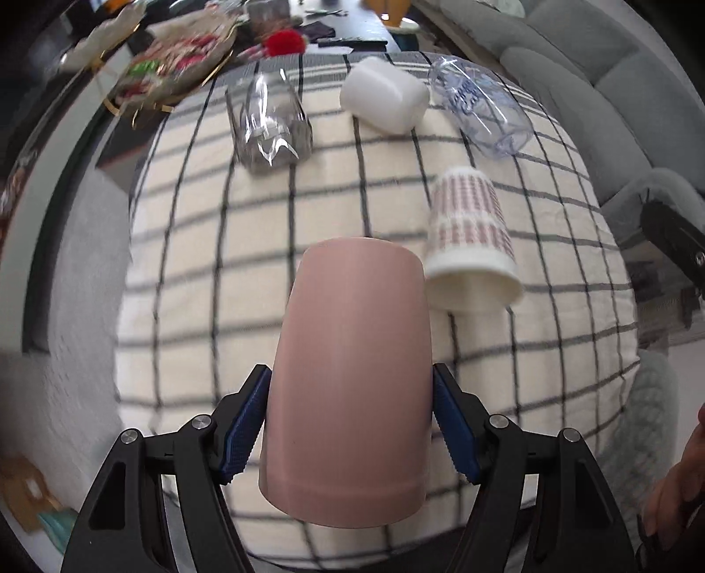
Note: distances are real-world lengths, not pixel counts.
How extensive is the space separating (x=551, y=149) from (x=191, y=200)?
1.421ft

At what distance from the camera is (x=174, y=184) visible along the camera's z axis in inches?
8.49

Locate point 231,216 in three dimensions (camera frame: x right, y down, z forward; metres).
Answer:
(-0.102, -0.071, 0.209)

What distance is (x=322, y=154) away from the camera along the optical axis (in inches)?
8.89

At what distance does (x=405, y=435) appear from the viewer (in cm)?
8.4

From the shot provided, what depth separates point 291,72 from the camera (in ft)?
0.840

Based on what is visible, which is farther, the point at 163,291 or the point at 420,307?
the point at 163,291

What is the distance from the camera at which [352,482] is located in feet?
0.240

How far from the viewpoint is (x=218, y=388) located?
0.180 meters

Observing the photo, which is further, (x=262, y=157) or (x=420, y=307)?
(x=262, y=157)

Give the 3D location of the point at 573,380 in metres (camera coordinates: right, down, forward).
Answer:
(0.216, 0.078, 0.187)

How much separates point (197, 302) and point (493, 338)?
0.239m

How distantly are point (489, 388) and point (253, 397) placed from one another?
178mm

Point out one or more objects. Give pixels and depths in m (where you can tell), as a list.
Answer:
- white cup (386, 95): 0.185 m
- pink cup (353, 375): 0.086 m
- checked cloth (212, 282): 0.196 m
- clear glass (271, 124)

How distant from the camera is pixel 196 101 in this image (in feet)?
0.805

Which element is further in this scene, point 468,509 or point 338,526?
point 468,509

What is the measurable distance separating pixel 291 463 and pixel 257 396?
0.093 feet

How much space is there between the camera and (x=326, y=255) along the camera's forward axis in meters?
0.103
